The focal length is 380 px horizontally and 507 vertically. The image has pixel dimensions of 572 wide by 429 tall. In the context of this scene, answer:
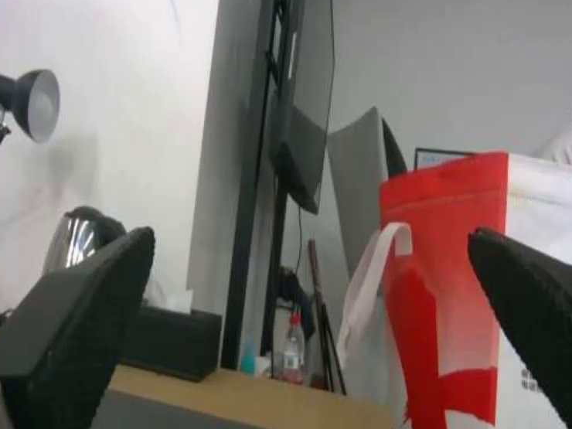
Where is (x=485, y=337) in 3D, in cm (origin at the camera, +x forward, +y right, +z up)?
(28.5, 15.2, -7.1)

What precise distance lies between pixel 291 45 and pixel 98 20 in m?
0.543

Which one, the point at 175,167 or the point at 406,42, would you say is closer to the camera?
the point at 175,167

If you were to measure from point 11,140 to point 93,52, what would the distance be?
297mm

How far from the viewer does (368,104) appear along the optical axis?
9.197ft

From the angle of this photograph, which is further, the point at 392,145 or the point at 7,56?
the point at 392,145

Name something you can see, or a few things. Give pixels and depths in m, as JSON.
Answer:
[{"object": "takeout bag", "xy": [454, 292], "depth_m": 0.310}]

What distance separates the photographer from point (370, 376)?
2897 mm

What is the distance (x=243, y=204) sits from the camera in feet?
3.393

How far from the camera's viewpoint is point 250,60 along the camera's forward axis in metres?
1.212

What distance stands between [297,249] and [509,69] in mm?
1752

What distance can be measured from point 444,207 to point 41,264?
102.2 centimetres

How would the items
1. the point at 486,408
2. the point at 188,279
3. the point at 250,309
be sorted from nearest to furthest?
the point at 486,408 → the point at 188,279 → the point at 250,309

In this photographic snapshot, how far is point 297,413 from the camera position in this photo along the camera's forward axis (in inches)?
26.72

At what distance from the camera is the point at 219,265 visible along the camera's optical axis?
1092 millimetres

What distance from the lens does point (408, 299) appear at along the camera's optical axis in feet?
1.157

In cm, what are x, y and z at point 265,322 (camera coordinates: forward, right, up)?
(149.4, -8.2, -32.7)

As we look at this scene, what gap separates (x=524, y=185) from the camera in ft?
0.980
